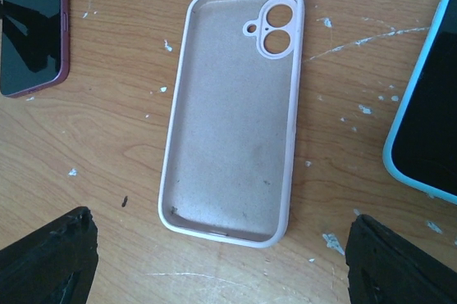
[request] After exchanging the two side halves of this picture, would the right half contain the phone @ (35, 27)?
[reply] yes
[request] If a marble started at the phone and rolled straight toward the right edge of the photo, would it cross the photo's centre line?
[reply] yes
